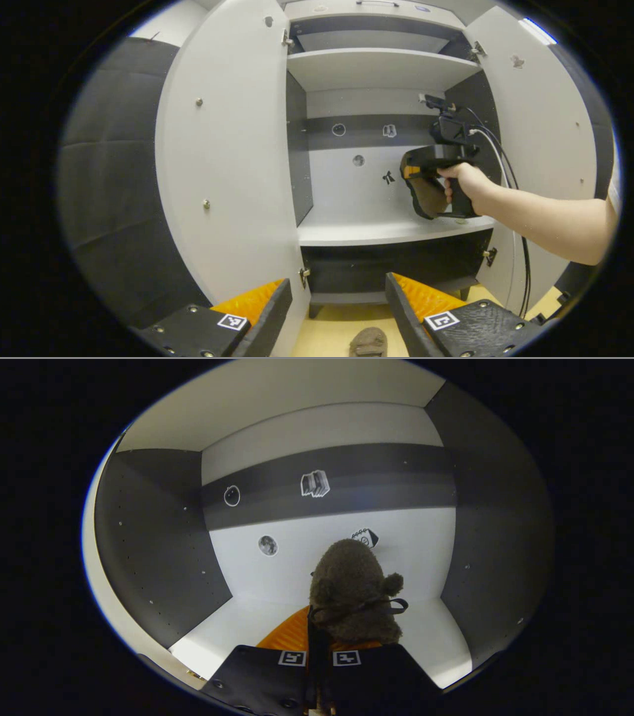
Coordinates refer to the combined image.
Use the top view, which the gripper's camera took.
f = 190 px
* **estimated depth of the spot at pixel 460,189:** 253mm
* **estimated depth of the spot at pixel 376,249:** 594mm
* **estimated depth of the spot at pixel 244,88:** 196mm
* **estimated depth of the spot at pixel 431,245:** 544mm
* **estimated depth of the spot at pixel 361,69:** 416mm
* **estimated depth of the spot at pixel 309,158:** 601mm
